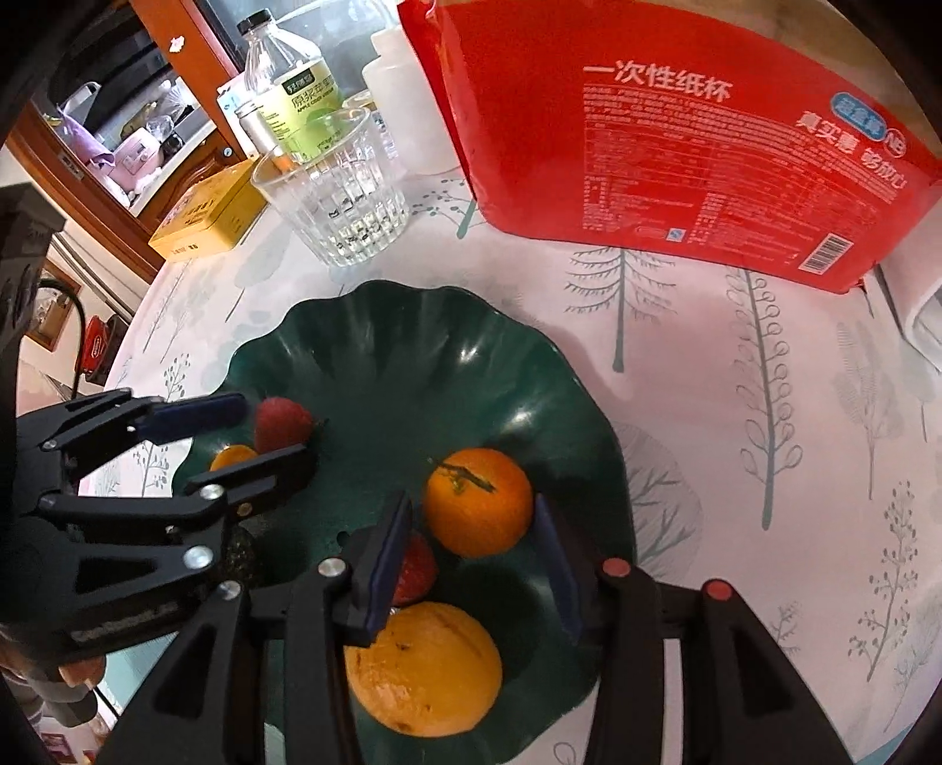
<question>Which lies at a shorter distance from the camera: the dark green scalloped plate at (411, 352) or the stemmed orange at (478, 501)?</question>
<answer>The stemmed orange.</answer>
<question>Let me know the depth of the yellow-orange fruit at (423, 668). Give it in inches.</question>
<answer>Approximately 3.4 inches.</answer>
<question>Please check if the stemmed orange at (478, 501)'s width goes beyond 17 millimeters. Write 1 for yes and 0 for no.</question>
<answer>1</answer>
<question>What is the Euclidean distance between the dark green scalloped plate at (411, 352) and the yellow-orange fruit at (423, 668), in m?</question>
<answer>Approximately 0.133 meters.</answer>
